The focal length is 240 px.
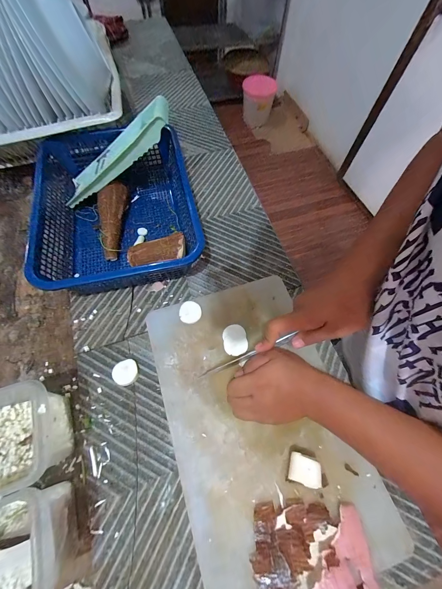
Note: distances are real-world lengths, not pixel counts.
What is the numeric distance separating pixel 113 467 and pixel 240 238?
41.9 cm

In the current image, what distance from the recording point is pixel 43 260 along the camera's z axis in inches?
17.29

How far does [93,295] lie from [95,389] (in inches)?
6.13

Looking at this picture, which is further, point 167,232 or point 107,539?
point 167,232

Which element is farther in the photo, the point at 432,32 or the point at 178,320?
the point at 432,32

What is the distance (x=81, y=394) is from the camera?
0.349m

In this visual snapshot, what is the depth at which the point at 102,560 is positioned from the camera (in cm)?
27.5

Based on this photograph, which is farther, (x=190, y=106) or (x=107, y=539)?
(x=190, y=106)

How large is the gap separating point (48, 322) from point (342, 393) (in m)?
0.458

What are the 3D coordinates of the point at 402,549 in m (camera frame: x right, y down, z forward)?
(0.218, 0.306, 0.284)

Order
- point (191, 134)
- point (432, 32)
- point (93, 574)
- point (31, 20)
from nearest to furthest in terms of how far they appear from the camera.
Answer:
point (93, 574) → point (31, 20) → point (191, 134) → point (432, 32)

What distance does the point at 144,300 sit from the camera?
0.413 m

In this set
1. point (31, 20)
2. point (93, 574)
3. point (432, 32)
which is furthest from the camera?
point (432, 32)

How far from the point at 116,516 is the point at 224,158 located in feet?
2.214

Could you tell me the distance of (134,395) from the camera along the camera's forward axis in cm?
35.0

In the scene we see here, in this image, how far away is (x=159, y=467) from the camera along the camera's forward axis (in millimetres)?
316

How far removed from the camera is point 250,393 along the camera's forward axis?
29.6cm

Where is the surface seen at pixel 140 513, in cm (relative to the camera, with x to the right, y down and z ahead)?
(-10.0, 27.3, 29.4)

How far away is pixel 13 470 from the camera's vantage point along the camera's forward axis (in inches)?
11.27

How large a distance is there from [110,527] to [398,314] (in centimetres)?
42.0

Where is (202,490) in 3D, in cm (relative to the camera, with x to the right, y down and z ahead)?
(-2.3, 25.1, 30.2)

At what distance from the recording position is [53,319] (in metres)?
0.400

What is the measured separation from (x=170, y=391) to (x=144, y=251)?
0.729ft
